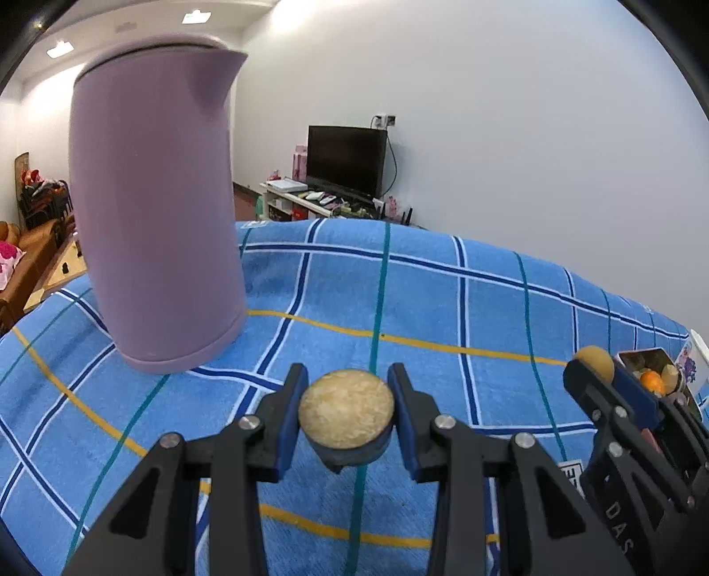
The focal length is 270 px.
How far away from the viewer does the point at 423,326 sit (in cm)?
23.4

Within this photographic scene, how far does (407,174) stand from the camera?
4.931ft

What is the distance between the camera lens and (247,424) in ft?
0.246

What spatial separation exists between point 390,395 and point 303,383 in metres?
0.036

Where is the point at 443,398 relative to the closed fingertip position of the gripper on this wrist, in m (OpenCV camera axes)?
(0.071, 0.036, 0.052)

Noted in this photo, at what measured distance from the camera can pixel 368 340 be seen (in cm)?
22.5

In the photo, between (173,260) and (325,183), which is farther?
(325,183)

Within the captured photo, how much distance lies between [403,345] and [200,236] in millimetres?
177

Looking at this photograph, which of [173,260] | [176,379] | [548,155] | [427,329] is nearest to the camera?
[173,260]

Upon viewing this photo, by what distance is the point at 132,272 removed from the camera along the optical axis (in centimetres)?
12.9

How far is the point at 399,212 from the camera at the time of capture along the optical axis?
58.09 inches

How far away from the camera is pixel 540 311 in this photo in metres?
0.238

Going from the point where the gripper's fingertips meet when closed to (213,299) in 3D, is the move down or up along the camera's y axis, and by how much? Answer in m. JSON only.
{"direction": "up", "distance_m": 0.038}

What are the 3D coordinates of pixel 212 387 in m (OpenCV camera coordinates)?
(-0.094, 0.059, 0.166)

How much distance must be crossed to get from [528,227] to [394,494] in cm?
135.4

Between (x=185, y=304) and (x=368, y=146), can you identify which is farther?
(x=368, y=146)

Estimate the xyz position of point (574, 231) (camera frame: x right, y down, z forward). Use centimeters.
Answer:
(103.4, -32.6, 87.3)

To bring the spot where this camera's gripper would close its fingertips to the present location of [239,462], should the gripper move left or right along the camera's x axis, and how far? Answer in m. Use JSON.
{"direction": "left", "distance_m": 0.028}

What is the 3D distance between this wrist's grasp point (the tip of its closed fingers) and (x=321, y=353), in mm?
79

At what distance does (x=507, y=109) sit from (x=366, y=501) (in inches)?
59.61

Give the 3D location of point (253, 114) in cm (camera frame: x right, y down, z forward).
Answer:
(-119.4, -240.7, 270.7)

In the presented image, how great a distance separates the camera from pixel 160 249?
0.133m

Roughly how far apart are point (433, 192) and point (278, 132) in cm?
197.2

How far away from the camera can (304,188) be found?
6.491 ft

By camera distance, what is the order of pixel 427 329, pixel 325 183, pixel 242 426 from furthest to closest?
pixel 325 183 > pixel 427 329 > pixel 242 426

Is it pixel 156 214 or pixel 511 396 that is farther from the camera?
pixel 511 396

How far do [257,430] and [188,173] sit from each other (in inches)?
5.56
